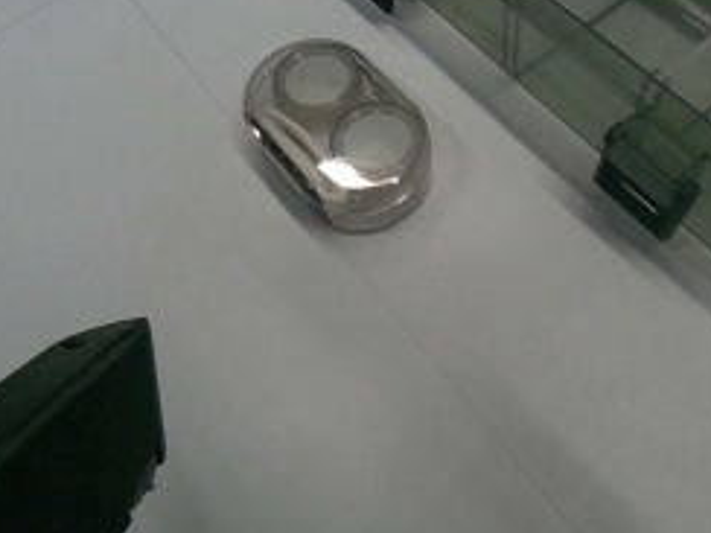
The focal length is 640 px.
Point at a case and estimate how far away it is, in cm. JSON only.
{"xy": [336, 135], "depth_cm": 17.9}
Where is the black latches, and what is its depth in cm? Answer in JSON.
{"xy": [648, 176], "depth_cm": 15.7}
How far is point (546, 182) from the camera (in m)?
0.187
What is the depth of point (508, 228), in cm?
18.3
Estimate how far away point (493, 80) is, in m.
0.202
